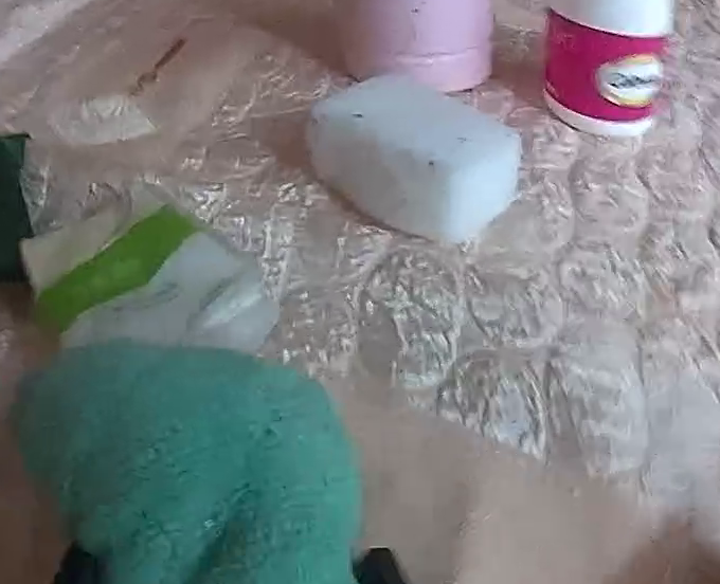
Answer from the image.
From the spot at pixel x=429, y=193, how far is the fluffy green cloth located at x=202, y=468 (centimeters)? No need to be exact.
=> Close to 11 cm.
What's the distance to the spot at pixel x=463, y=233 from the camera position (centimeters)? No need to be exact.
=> 20 cm from the camera.
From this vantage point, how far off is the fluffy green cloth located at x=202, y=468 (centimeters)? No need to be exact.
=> Roughly 10 cm.
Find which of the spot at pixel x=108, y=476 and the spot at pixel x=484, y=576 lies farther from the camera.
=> The spot at pixel x=484, y=576, it's more distant.
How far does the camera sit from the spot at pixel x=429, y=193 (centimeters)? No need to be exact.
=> About 19 cm.
